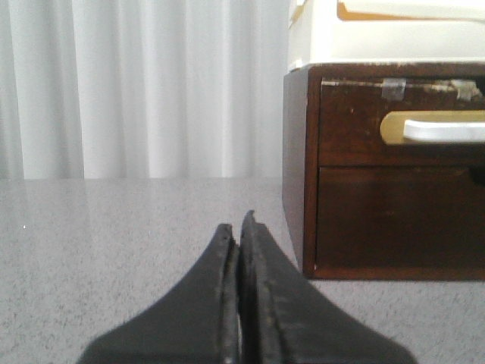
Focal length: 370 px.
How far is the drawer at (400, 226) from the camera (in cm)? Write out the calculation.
Physical span ≈ 11.1 cm
Endpoints: (400, 167), (400, 277)
Apparent span = 277 − 167 = 110 px
Depth = focal length × physical span ÷ apparent span = 370 × 11.1 ÷ 110 = 37.3 cm
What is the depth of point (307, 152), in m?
0.355
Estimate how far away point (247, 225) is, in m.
0.116
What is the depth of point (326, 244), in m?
0.369
